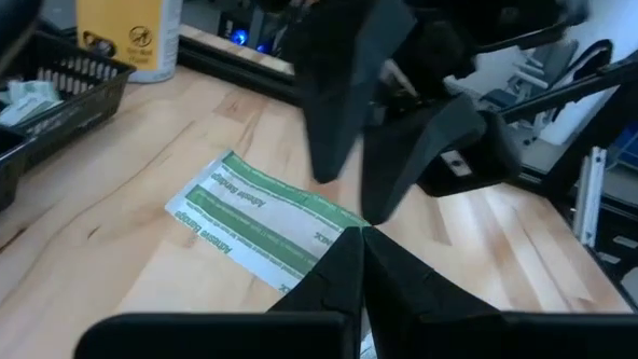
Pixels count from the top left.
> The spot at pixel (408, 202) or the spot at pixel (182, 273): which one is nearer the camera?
the spot at pixel (182, 273)
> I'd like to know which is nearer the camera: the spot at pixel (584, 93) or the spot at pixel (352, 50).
the spot at pixel (352, 50)
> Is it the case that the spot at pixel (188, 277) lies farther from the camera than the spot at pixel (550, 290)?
nope
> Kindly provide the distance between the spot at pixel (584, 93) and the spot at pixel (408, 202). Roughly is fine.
12 inches
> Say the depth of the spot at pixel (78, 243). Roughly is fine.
9 inches
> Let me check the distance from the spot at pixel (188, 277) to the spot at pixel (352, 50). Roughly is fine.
8 inches
